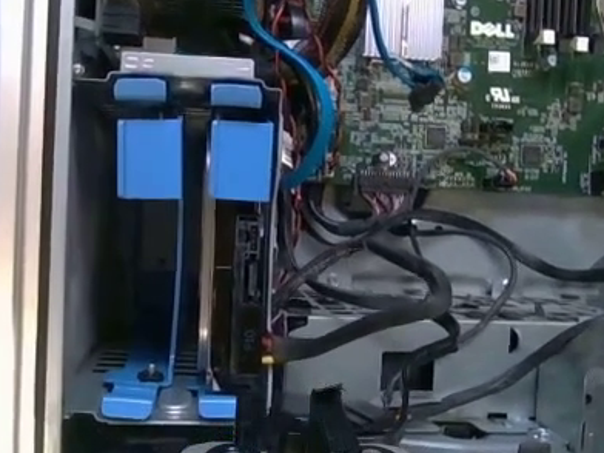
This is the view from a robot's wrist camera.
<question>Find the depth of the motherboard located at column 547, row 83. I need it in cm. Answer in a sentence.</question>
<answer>The motherboard located at column 547, row 83 has a depth from the camera of 37.1cm.</answer>
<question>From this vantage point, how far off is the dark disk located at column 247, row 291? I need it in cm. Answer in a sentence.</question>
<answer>Measured from the camera, the dark disk located at column 247, row 291 is 20.9cm away.</answer>
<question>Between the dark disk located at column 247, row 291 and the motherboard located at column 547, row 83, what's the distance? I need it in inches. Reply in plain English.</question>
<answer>Straight-line distance, the dark disk located at column 247, row 291 to the motherboard located at column 547, row 83: 9.9in.</answer>
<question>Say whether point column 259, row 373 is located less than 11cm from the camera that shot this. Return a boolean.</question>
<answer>false</answer>
